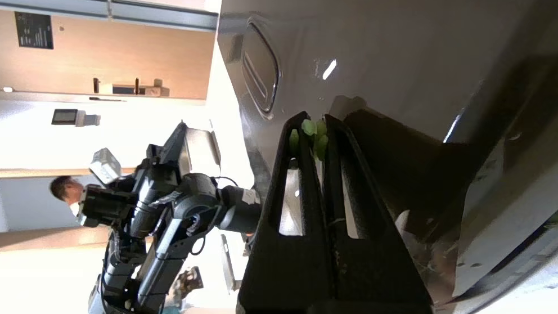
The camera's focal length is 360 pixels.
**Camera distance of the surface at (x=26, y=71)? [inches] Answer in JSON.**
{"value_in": 83.9}

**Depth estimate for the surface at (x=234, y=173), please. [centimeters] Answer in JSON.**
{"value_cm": 96.9}

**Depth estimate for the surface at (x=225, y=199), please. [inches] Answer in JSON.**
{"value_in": 24.8}

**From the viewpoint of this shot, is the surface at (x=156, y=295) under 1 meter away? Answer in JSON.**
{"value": true}

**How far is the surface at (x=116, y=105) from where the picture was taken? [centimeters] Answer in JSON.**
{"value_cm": 223.6}

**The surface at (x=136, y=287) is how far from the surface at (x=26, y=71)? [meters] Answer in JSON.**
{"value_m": 2.075}

